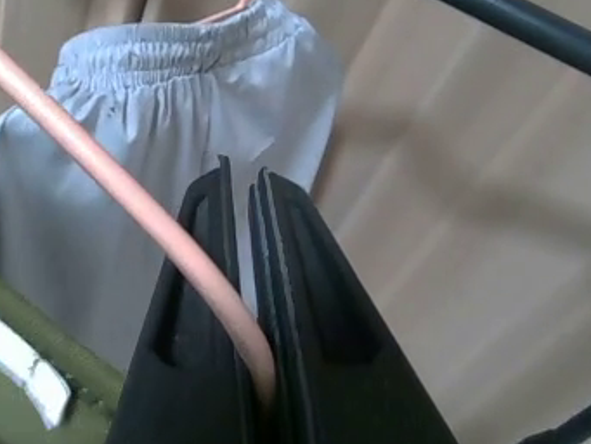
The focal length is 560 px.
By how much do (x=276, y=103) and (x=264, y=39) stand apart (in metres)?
0.062

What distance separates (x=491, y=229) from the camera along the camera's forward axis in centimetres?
72.9

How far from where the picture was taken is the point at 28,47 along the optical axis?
74.4 cm

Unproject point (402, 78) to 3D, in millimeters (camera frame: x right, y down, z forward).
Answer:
(117, -159, 647)

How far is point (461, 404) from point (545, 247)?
318 millimetres

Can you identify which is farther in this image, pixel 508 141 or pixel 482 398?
pixel 482 398

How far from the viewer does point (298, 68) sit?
46.4 centimetres

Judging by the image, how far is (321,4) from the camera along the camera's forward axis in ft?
1.971

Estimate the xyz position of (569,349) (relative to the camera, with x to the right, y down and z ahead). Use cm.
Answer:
(35.3, 16.7, 79.5)

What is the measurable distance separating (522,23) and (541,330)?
563 millimetres

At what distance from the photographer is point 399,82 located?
2.134 ft

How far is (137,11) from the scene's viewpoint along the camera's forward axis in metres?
0.678

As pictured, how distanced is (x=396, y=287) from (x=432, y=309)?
61 mm

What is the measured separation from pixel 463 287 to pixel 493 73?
0.298 metres

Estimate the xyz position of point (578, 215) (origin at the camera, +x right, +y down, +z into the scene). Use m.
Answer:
(0.315, -0.007, 0.688)

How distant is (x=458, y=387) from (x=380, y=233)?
0.293 metres

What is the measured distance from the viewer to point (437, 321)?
0.838 metres

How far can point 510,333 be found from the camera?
811 millimetres

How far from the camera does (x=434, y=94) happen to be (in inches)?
25.49
